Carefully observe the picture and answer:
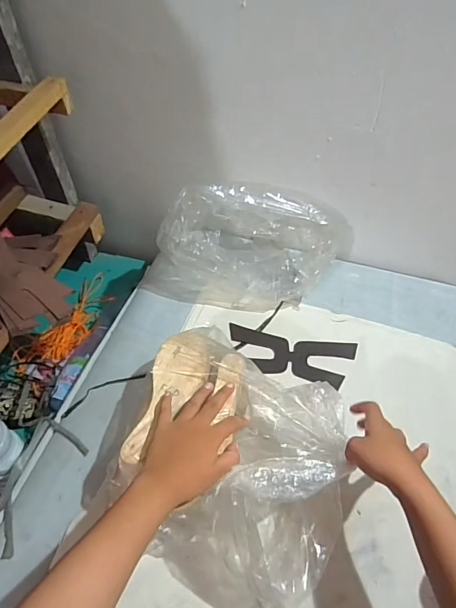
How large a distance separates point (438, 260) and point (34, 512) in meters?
0.77

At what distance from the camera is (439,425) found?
627 millimetres

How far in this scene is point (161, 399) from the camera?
532 millimetres

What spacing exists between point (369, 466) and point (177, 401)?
9.39 inches

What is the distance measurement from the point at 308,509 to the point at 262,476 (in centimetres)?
10.8

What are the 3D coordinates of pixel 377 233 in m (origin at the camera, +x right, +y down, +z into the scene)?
(0.274, -0.129, 0.770)

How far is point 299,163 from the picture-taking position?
687 mm

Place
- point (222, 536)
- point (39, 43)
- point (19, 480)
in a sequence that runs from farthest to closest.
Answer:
point (39, 43), point (19, 480), point (222, 536)

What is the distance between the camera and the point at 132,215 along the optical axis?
963 mm

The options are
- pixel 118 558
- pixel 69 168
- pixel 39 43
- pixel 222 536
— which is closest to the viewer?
pixel 118 558

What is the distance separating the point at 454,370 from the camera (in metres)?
0.67

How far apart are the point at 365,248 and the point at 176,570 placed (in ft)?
2.02

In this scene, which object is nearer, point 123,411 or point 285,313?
point 123,411

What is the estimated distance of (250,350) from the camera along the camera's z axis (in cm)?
70.9

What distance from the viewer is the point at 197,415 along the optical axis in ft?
1.65

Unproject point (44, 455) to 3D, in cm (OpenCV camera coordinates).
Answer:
(-26.7, 22.0, 61.1)

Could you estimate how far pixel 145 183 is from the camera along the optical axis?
0.89 m

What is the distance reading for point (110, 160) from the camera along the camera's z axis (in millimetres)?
854

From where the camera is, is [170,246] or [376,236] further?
[376,236]

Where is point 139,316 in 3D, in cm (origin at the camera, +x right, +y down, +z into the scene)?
(-16.0, 2.3, 76.2)

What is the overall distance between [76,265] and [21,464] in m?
0.53

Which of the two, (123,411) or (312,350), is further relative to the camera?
(312,350)

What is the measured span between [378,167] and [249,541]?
22.64 inches
